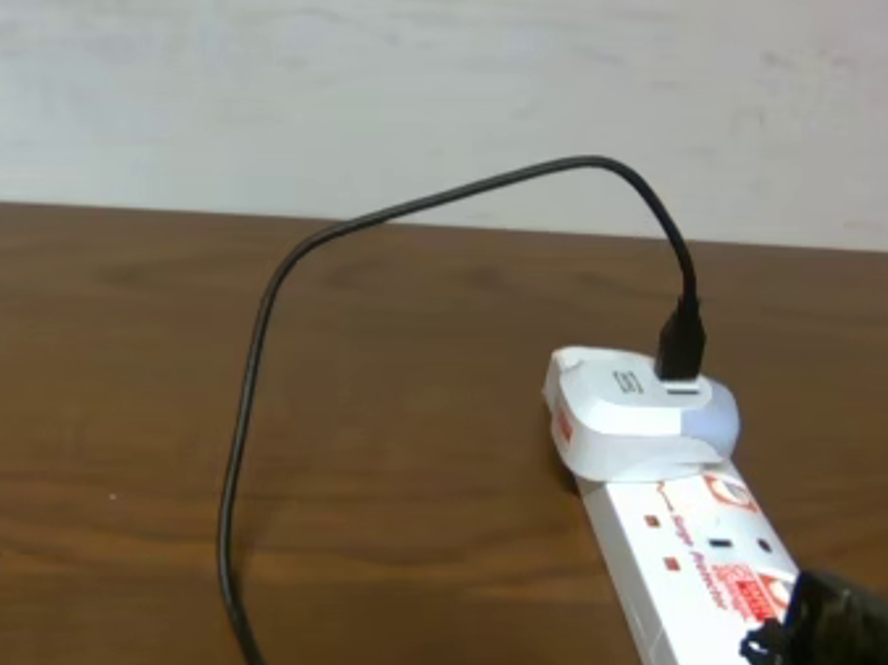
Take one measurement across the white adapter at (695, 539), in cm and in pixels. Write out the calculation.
Real size ≈ 6.5 cm
Edges: (609, 574), (761, 514)
Size in the image = sqrt((761 - 609)^2 + (574 - 514)^2) = 163 px
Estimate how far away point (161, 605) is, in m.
0.30
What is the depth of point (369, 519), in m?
0.34
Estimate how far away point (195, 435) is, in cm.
38.6
